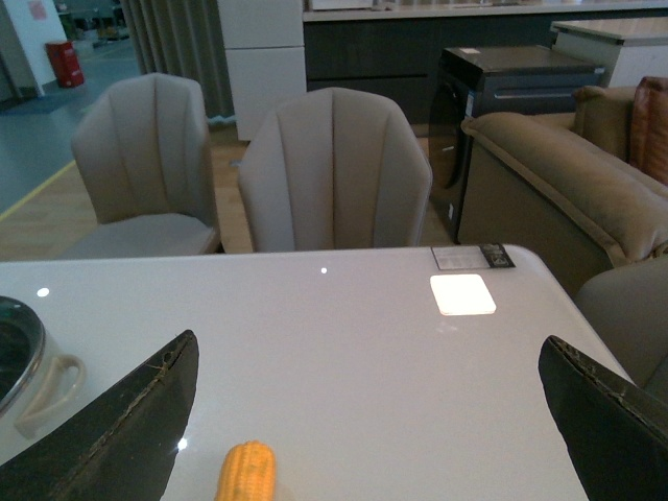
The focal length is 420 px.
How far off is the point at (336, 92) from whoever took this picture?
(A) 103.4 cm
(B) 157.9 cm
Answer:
(A)
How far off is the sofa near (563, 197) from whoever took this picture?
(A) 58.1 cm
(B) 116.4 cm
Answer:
(B)
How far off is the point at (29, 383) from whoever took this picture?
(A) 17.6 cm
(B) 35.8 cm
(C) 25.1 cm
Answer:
(B)
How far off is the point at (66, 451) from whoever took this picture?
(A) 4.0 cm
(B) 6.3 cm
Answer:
(B)
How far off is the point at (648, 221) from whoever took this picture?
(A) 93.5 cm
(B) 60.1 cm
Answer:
(A)
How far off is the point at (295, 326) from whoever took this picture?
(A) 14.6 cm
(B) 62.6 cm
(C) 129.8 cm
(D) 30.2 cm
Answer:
(B)
